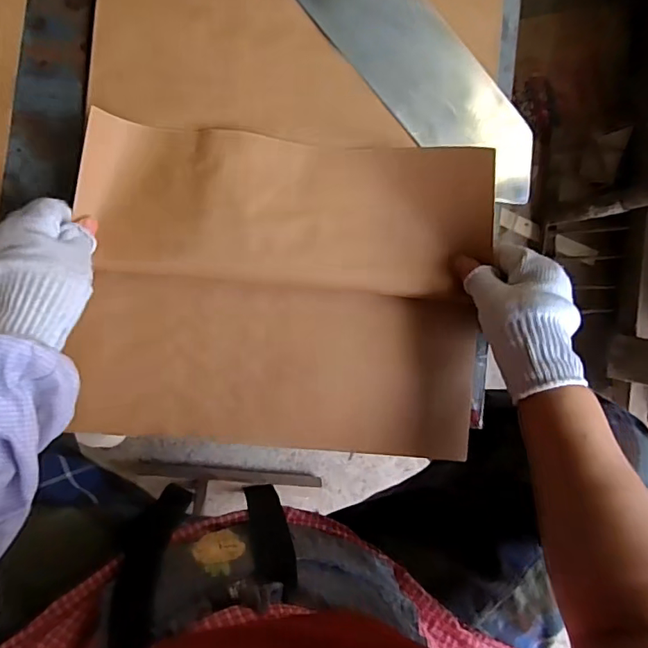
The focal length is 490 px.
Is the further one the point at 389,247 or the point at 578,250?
the point at 578,250

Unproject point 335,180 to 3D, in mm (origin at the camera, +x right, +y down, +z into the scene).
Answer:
(9, -126, 428)

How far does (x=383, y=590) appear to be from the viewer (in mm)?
392

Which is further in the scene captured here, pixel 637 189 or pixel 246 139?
pixel 637 189

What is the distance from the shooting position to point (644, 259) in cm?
96.2

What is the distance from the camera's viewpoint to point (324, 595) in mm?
359

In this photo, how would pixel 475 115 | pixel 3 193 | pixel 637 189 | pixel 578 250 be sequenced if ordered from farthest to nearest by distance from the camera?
pixel 578 250
pixel 637 189
pixel 475 115
pixel 3 193

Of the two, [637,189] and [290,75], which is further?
[637,189]

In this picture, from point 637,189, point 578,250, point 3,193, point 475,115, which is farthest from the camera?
point 578,250

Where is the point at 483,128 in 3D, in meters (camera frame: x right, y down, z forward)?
(0.148, -0.183, 0.467)

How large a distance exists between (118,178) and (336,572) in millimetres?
360

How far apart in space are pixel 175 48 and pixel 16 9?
5.20 inches

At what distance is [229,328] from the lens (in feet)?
1.361

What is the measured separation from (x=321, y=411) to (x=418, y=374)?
9.4cm

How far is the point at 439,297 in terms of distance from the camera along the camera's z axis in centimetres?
44.1

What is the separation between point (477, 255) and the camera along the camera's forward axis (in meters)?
0.431

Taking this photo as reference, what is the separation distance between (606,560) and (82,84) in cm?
54.5

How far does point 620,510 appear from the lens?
0.348 m

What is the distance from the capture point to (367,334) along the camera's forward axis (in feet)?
1.418

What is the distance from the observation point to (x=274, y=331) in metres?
0.421

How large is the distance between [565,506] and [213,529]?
287 millimetres

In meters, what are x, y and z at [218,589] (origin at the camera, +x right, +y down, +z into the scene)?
(-0.078, 0.194, 0.353)

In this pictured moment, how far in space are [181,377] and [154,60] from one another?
0.272 meters
